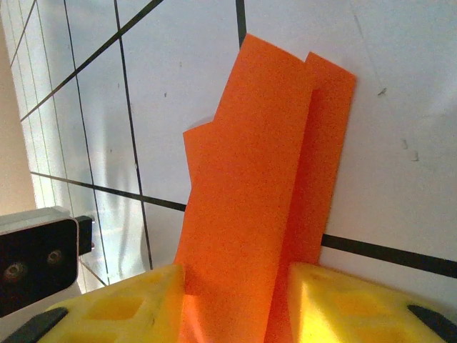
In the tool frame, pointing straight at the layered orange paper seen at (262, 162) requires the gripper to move up.
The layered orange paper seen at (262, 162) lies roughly 40 millimeters from the fingertips.
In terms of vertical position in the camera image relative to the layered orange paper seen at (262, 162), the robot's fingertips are further down.
